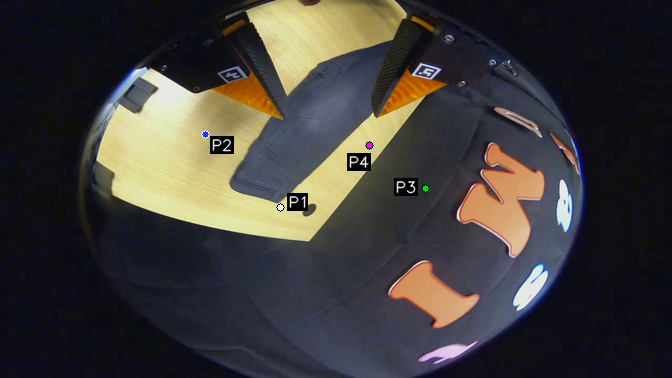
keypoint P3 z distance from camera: 50.2 centimetres.
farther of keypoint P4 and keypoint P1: Keypoint P4.
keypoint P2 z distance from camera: 21.6 centimetres.
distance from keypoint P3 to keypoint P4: 26.6 centimetres.
